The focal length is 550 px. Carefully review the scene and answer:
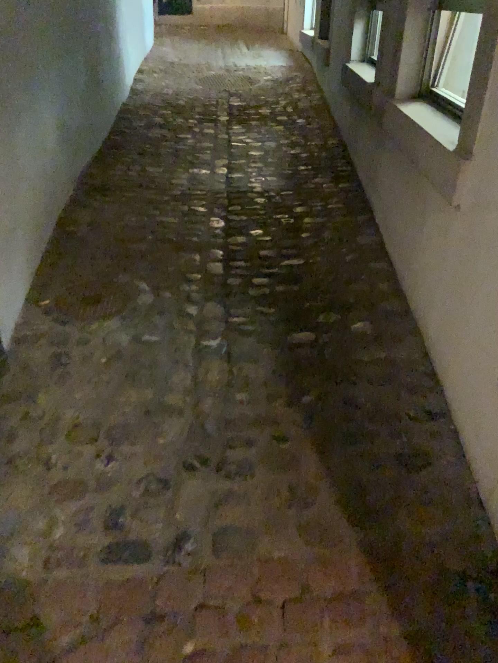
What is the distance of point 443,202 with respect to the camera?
171cm

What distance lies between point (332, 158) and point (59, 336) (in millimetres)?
2323

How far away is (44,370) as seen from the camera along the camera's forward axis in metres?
1.82

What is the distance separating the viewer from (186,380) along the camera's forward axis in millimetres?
1827

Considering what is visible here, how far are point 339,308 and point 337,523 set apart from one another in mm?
968

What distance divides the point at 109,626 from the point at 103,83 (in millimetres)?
3558

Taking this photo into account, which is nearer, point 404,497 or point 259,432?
point 404,497

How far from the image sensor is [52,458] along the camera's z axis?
5.01 ft

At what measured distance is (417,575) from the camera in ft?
4.16

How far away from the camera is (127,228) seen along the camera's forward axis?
2.71 m

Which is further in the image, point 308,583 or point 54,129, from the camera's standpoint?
point 54,129

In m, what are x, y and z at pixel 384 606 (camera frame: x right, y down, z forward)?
(0.30, 0.62, 1.21)

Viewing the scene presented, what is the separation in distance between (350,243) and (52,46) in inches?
67.3

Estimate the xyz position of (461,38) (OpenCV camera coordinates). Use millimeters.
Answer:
(723, -967, 1866)

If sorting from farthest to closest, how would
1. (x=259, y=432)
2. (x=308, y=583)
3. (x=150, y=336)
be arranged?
(x=150, y=336), (x=259, y=432), (x=308, y=583)

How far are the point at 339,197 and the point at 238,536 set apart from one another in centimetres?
217

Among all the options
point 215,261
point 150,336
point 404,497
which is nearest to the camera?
point 404,497

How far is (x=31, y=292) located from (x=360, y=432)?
1378 millimetres

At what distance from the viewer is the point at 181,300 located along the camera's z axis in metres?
2.22

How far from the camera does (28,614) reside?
1.18m

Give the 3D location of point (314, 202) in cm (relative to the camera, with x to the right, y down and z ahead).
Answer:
(36, -67, 302)

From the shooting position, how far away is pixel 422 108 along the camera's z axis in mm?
2211
